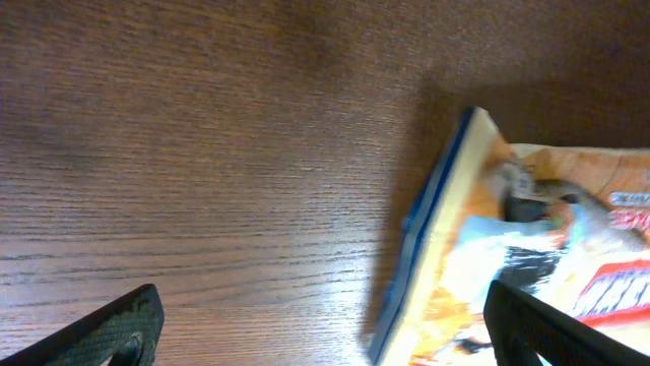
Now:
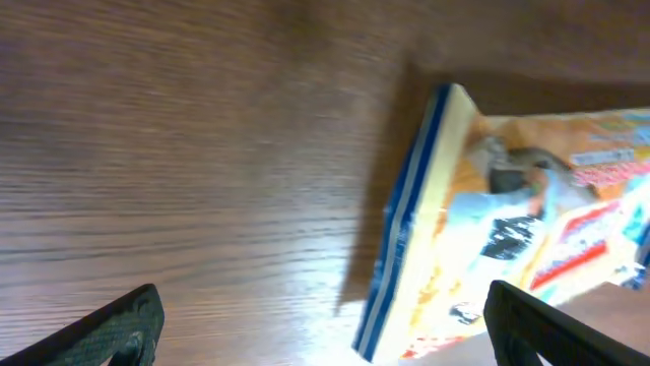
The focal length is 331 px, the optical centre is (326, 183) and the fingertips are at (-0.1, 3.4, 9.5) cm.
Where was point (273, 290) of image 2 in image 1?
[312, 309]
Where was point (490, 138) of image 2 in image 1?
[508, 165]
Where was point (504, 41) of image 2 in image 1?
[537, 63]
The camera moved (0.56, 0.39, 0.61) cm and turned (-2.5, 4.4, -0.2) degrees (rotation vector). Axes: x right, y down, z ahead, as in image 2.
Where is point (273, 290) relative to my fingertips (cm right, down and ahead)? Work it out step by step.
Same point in image 1: (312, 309)
Lens distortion: small
Without the rotation = (312, 309) rotated by (2.5, -4.4, 0.2) degrees = (286, 293)
Parallax in x = 286 − 273 = 13 px
Pixels from centre = 286 − 326 = -40 px
Depth = (focal length × move right − pixels from centre × move ahead) ÷ parallax = (331 × 0.56 − (-40) × 0.61) ÷ 13 = (185.36 − (-24.4)) ÷ 13 = 209.76 ÷ 13 = 16.1 cm
Right of the camera = (x − centre x) × depth ÷ focal length = (273 − 326) × 16.1 ÷ 331 = -2.6 cm
Down from the camera = (y − centre y) × depth ÷ focal length = (290 − 183) × 16.1 ÷ 331 = 5.2 cm
Offset = (right, down, depth) − fingertips = (-2.6, 5.2, 16.1) − (-0.1, 3.4, 9.5) = (-2.5, 1.8, 6.6) cm
Between the fingers? no
